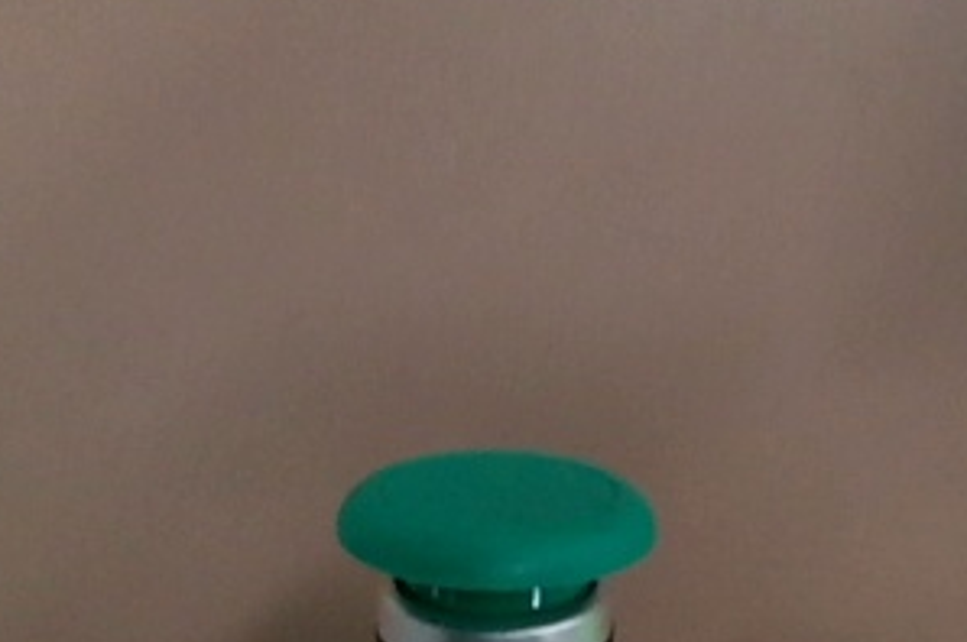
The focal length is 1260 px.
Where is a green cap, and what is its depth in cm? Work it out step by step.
Pixel: (498, 543)
Edges: (342, 539), (653, 539)
Apparent size = 653 - 342 = 311 px
Actual size ≈ 3.8 cm
Distance = focal length · actual size / apparent size = 1260 · 3.8 / 311 = 15.4 cm
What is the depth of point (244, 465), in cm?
36.0
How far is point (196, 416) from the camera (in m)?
0.357
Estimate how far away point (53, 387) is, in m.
0.355
